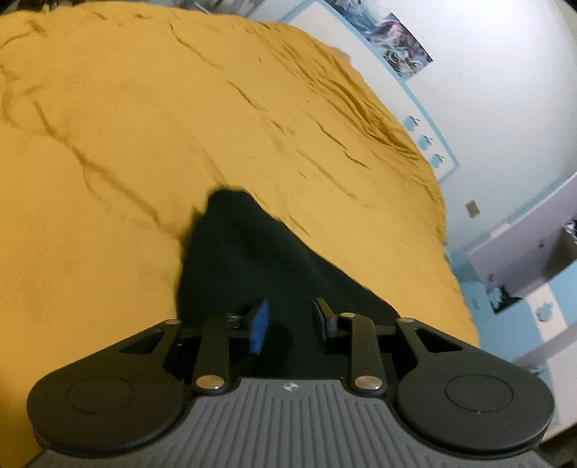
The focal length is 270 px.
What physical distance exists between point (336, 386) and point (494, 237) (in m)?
2.151

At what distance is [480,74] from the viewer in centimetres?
123.8

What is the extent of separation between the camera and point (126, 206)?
148 millimetres

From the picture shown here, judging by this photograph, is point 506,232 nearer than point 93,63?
No

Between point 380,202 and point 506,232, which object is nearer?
point 380,202

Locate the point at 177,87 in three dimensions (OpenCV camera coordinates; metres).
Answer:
(-0.129, -0.176, 0.259)

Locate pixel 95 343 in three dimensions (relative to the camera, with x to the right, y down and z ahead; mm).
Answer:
(-90, 49, 95)

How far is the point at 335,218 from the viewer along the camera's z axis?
393mm

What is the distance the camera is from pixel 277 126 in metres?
0.432

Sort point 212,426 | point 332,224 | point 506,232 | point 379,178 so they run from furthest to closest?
point 506,232, point 379,178, point 332,224, point 212,426

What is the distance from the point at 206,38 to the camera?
0.418 meters

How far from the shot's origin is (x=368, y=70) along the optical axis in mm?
1428

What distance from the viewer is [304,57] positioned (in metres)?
1.047

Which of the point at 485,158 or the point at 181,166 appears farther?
the point at 485,158

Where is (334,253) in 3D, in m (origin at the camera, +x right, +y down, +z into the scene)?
(0.058, 0.019, 0.329)

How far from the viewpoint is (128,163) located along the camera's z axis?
164 mm

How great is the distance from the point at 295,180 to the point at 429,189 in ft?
4.774

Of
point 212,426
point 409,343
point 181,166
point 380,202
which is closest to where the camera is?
point 212,426

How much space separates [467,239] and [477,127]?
1057 millimetres

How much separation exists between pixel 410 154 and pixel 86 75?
1.628 meters

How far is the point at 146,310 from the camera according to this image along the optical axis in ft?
0.413

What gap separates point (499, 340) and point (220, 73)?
214.4 cm

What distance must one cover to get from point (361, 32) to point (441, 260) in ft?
4.764
